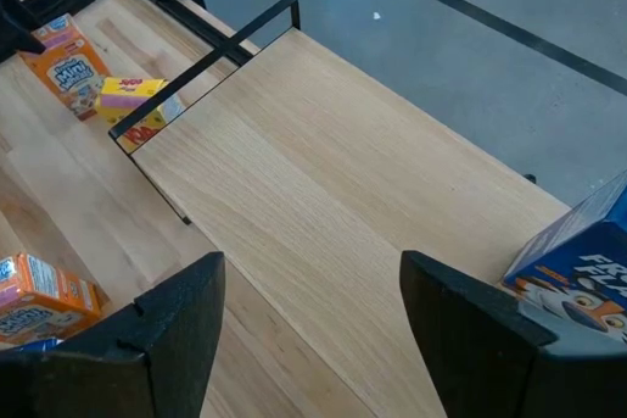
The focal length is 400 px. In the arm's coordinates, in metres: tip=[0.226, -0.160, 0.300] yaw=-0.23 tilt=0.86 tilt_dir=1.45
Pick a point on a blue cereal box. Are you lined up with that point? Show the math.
Blue cereal box: pixel (584, 272)
Going straight down, the gripper lands at: (328, 350)
Gap right in the picture ≈ 0.118 m
Gap up in the picture ≈ 0.022 m
Picture right, in the arm's axes = (cos(yaw), sin(yaw)) = (cos(-0.23), sin(-0.23)) = (0.974, -0.228)
Picture up, in the arm's axes = (-sin(yaw), cos(yaw)) = (0.228, 0.974)
Move = gap right × picture right + gap up × picture up = 0.118 × (0.974, -0.228) + 0.022 × (0.228, 0.974) = (0.120, -0.005) m
New position = tip + move = (0.226, -0.160) + (0.120, -0.005) = (0.346, -0.165) m
Length of the move = √(0.120² + (-0.005)²) = 0.120 m
Lined up (within 0.02 m)? 0.120 ≥ 0.02, so no
